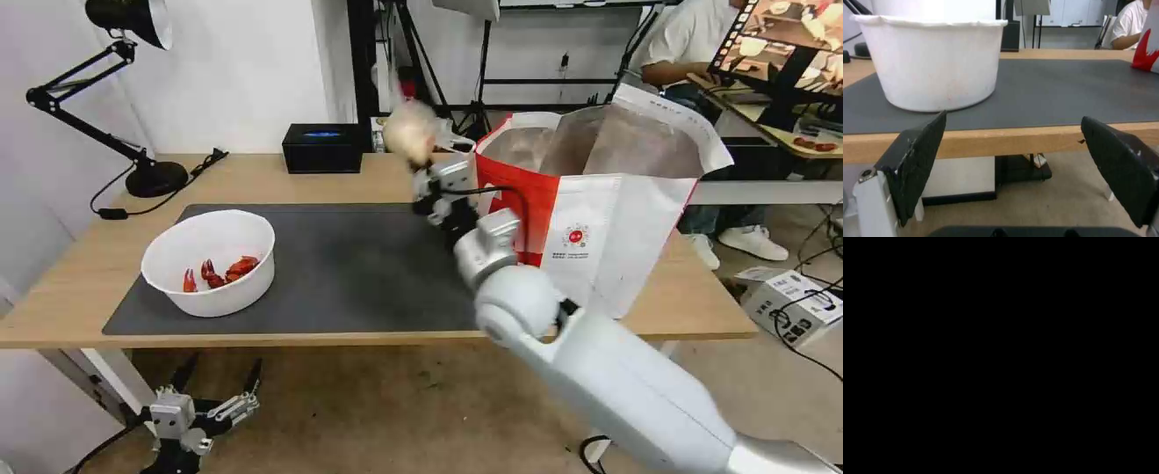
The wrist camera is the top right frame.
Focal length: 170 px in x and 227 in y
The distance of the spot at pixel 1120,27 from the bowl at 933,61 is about eighty-eight inches.
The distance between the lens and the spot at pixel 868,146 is eight inches.
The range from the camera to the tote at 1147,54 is eighteen inches.
